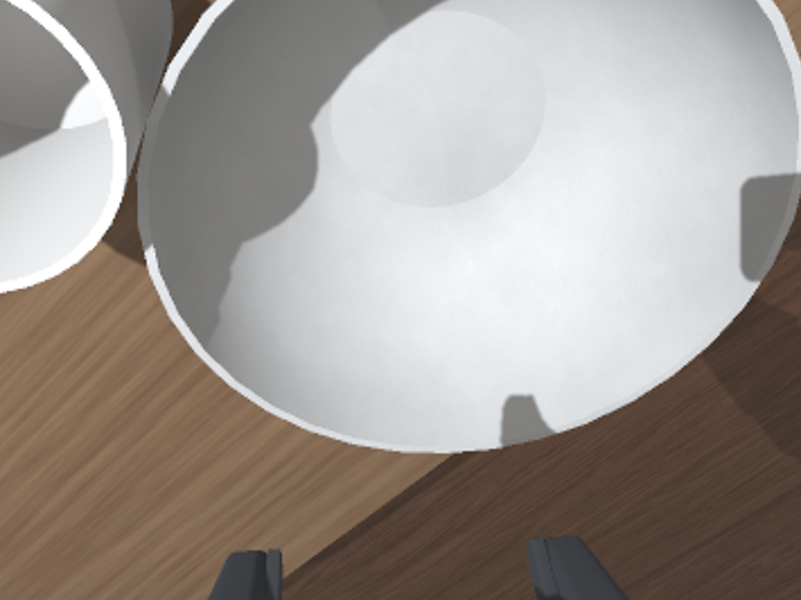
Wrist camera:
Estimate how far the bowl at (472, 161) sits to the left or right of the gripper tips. Right 0.044 metres
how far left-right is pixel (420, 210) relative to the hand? Right 0.025 metres
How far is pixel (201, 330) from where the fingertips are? 0.143 metres
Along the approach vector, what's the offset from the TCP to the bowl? 0.191 metres
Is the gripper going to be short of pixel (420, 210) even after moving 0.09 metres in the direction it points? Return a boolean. True
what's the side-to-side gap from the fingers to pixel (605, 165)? Right 0.090 metres
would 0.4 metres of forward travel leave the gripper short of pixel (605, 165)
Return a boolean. False
